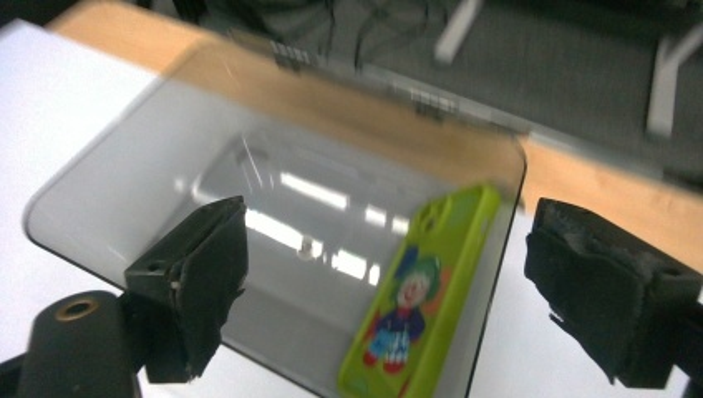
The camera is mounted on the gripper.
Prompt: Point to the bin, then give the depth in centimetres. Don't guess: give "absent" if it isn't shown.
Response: 125,189, 23.4cm

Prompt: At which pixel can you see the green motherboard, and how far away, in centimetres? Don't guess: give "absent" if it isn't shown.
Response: absent

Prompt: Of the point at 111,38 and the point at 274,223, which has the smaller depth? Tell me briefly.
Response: The point at 274,223.

